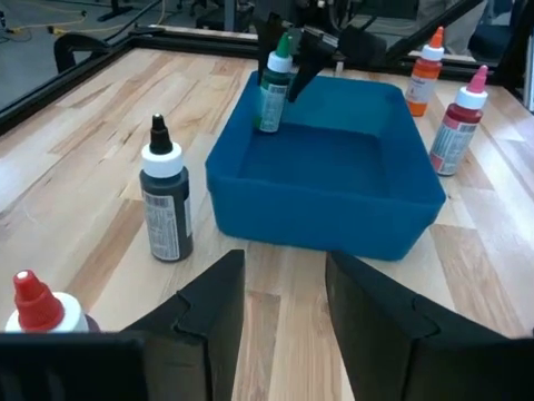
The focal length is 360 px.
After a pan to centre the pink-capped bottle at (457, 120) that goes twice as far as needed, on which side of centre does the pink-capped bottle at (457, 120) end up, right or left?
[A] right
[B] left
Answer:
B
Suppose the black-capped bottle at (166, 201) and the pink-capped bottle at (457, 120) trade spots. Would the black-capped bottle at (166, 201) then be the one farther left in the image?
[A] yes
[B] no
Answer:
B
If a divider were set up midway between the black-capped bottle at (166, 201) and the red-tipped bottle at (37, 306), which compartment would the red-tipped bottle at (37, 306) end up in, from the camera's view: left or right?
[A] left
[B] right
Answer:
A
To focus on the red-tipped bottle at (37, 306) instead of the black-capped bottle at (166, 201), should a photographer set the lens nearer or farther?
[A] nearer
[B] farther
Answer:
A
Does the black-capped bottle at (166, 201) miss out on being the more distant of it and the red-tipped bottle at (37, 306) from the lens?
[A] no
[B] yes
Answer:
A
